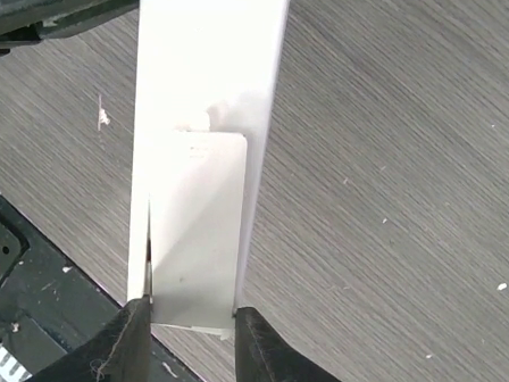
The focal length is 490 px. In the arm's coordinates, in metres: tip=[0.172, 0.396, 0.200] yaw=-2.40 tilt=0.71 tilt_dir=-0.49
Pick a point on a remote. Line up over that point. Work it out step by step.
Remote: pixel (199, 233)
Spot straight below the gripper: (191, 313)
Error right in the picture: about 0.004 m
Error up in the picture: about 0.026 m
Picture right, in the arm's axes = (cos(yaw), sin(yaw)) = (cos(-2.40), sin(-2.40)) = (-0.737, -0.675)
Picture up, in the arm's axes = (-sin(yaw), cos(yaw)) = (0.675, -0.737)
Move = error right * picture right + error up * picture up = 0.004 * (-0.737, -0.675) + 0.026 * (0.675, -0.737) = (0.015, -0.022) m
Target = tip + move = (0.172, 0.396) + (0.015, -0.022) = (0.187, 0.374) m
Length of the move = sqrt(0.015^2 + (-0.022)^2) = 0.027 m
Lined up before the move (within 0.02 m)? 0.027 >= 0.02, so no
